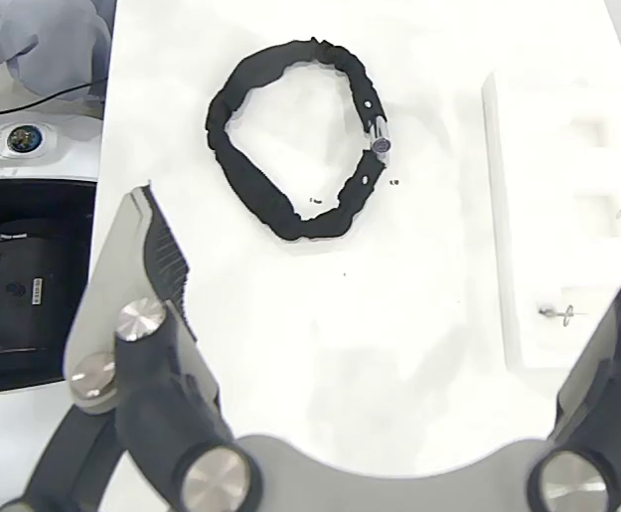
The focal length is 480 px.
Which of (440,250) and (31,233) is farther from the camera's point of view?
(31,233)

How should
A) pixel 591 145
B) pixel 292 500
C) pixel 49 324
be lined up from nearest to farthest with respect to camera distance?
pixel 292 500 < pixel 591 145 < pixel 49 324

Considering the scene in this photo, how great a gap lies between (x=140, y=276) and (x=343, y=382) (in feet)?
1.213

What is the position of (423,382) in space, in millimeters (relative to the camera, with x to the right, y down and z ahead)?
(100, 115, 446)

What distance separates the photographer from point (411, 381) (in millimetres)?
447

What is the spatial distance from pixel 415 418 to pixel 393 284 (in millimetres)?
118

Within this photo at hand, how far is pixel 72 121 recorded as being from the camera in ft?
2.624

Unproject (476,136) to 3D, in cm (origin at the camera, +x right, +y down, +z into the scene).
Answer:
(17.5, -12.7, 48.8)

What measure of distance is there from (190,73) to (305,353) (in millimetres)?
321

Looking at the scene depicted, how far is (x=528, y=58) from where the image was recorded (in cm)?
50.1

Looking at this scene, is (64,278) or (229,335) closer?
(229,335)

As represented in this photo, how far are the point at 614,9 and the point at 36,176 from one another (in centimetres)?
155.8

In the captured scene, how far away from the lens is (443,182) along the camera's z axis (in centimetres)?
48.1

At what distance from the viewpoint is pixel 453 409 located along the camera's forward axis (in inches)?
17.30

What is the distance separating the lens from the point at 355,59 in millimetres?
493

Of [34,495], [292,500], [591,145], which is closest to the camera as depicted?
[292,500]

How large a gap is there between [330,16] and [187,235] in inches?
11.60

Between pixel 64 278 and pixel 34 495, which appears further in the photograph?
pixel 64 278

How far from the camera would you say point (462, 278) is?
46.1 cm

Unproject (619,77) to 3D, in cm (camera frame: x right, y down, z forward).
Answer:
(33.8, -19.2, 44.6)

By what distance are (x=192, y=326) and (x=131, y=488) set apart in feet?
0.433

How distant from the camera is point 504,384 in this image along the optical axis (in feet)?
1.439

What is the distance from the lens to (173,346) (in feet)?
0.302
